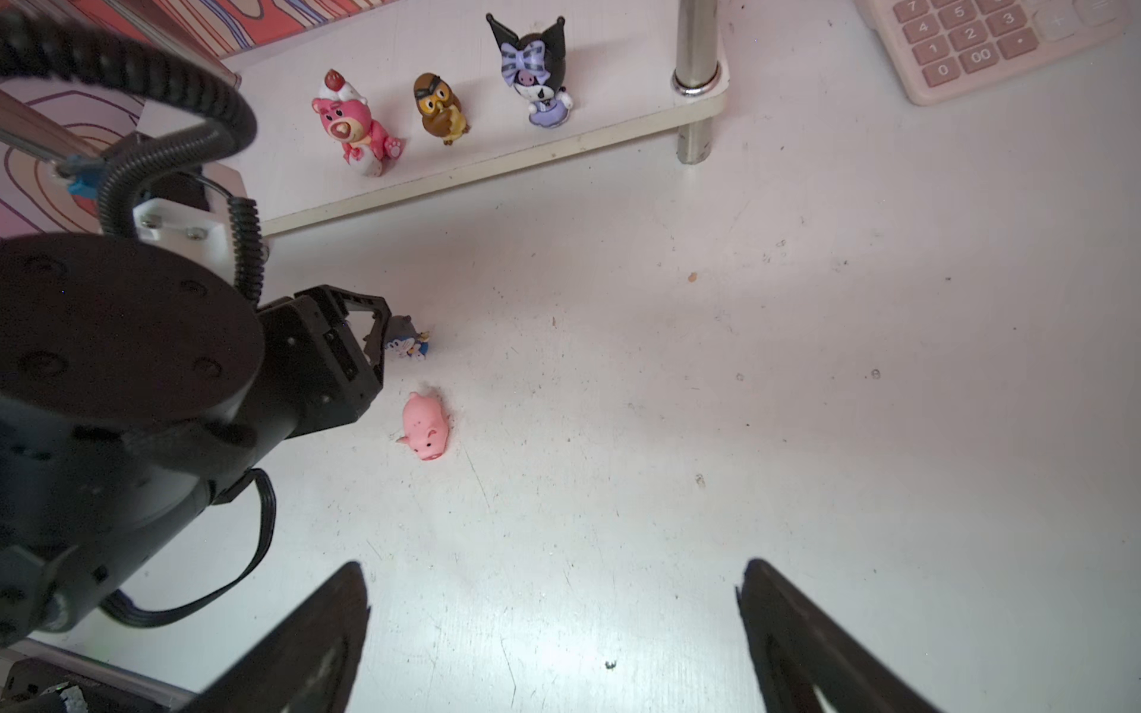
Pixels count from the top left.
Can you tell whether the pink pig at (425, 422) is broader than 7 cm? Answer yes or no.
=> No.
